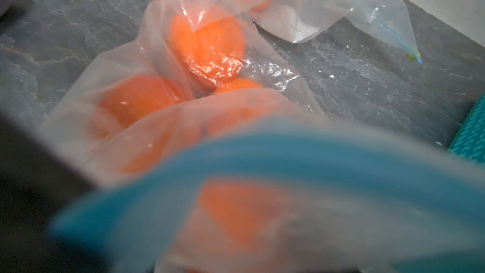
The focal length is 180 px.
**What's the approach distance from the fingertips to the orange at (208, 49)?**
Around 4.1 inches to go.

**Compute the x-y correction (gripper frame, no approach) needed to point the gripper at the orange at (208, 49).**
0.7 inches to the left and 2.4 inches up in the gripper frame.

